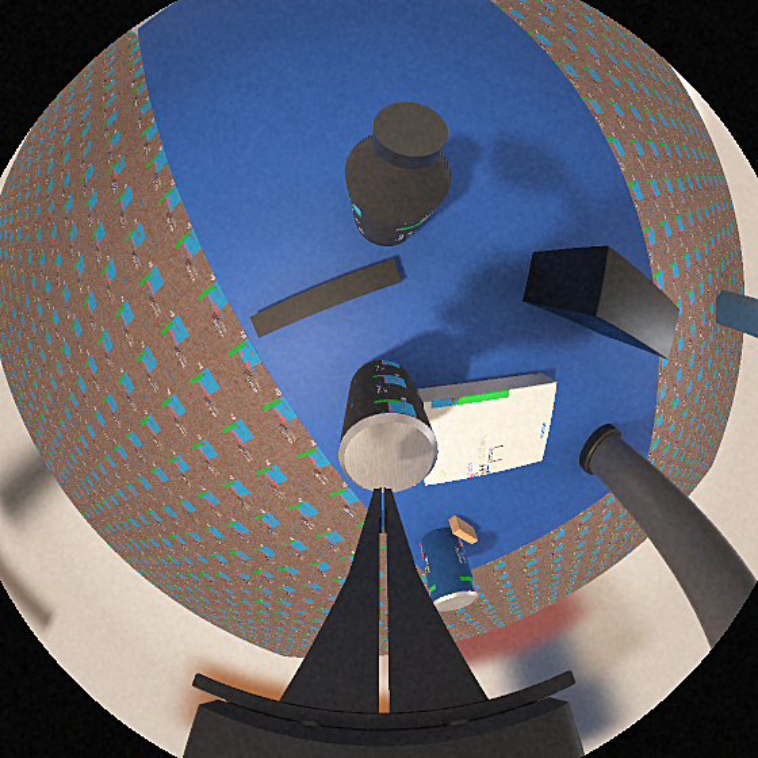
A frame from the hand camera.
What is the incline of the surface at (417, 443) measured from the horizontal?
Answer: 0°.
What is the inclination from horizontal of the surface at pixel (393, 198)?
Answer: 61°.
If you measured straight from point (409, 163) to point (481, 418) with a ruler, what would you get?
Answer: 23.7 centimetres.
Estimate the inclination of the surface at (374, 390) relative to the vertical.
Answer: 0°.
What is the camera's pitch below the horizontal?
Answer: 70°.
